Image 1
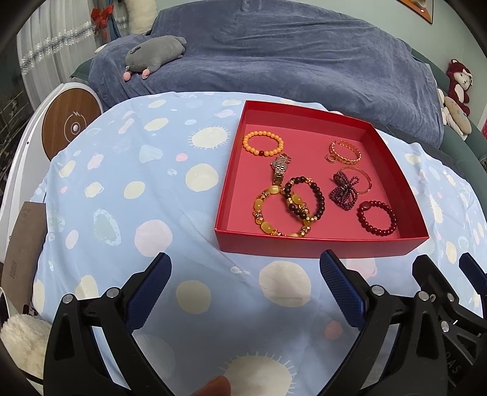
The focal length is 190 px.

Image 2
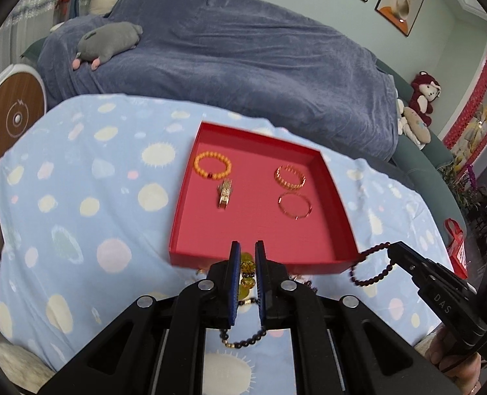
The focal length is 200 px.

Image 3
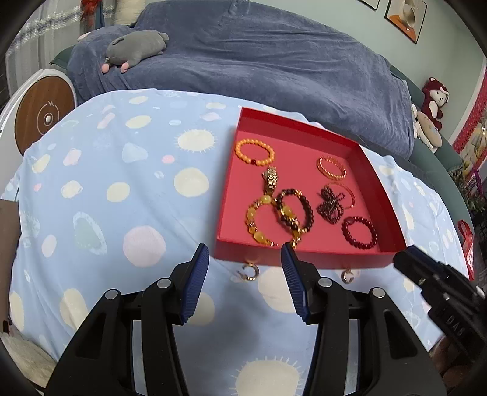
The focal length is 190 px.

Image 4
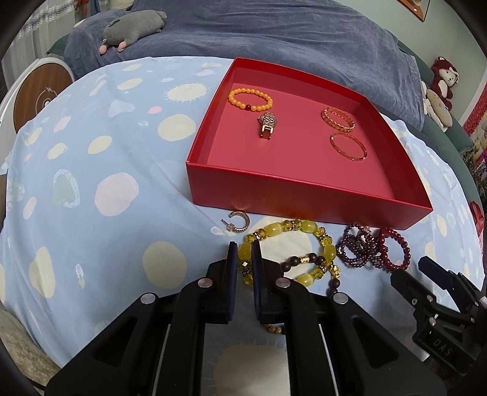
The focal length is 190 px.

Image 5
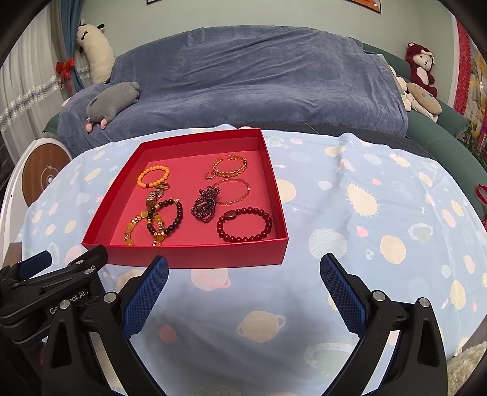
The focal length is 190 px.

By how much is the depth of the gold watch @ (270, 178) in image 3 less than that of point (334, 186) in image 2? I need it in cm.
7.2
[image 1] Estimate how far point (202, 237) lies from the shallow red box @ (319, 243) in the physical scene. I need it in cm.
11.5
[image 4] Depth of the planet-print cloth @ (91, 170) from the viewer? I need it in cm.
14.5
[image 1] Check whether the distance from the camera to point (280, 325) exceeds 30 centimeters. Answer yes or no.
No.
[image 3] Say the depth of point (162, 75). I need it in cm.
68.1
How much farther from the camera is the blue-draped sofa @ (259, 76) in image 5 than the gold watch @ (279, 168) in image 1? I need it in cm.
73.5
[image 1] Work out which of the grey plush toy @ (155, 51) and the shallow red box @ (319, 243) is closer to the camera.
shallow red box
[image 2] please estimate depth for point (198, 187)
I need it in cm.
29.5
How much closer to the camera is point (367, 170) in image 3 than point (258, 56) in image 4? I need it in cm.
36.3
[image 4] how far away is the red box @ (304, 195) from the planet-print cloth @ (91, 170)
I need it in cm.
20.0
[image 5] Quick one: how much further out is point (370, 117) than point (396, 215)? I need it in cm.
55.7
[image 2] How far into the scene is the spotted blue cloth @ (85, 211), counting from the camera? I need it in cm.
21.2
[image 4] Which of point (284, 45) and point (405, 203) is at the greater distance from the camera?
point (284, 45)
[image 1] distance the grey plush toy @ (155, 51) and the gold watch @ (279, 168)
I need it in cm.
106.0
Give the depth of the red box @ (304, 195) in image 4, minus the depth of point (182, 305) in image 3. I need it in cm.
5.6
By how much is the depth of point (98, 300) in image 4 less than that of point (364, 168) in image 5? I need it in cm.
22.2
